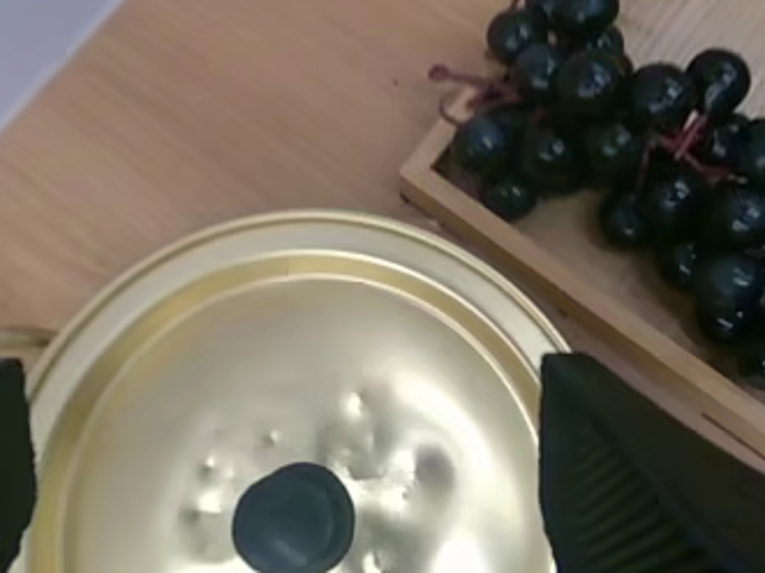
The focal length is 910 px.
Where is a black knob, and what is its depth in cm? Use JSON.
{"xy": [294, 516], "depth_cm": 21.1}
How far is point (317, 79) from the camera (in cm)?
36.2
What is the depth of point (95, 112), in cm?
36.7
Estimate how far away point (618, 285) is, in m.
0.31
